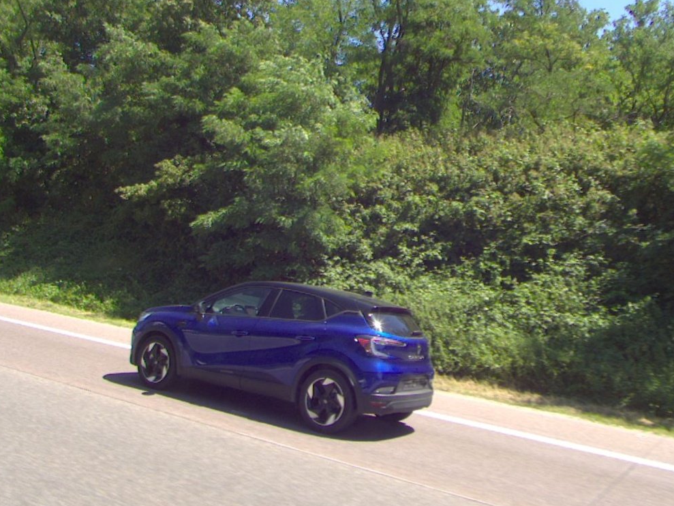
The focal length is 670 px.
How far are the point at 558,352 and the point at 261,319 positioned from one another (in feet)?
28.9

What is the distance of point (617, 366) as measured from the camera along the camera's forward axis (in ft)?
46.0

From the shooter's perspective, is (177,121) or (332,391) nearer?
(332,391)

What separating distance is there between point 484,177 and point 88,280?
46.1ft

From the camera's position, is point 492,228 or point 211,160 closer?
point 492,228

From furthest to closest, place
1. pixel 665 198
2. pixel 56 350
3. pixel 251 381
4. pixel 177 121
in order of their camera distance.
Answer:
pixel 177 121 > pixel 665 198 > pixel 56 350 > pixel 251 381

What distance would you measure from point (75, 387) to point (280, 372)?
261 centimetres

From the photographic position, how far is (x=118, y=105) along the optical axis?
27097 millimetres

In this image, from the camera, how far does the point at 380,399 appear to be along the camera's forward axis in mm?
6957

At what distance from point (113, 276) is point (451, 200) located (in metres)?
12.1

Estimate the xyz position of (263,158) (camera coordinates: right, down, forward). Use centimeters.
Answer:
(-218, -266, 2012)

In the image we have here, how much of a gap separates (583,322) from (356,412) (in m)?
10.0

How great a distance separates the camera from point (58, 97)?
2895cm

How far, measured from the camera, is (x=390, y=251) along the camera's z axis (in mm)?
20832

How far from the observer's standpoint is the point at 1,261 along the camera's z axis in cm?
2766

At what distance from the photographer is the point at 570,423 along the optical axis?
10625 millimetres

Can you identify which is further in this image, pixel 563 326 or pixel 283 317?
pixel 563 326

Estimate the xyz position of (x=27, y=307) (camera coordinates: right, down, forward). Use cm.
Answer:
(-926, 158, 2021)

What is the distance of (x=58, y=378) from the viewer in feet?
28.2

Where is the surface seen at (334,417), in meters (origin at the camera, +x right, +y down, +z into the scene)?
(-0.04, 2.00, 8.44)

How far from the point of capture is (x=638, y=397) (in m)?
13.3

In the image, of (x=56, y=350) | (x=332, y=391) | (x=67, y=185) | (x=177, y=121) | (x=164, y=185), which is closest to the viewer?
(x=332, y=391)

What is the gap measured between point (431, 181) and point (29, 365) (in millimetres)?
15306
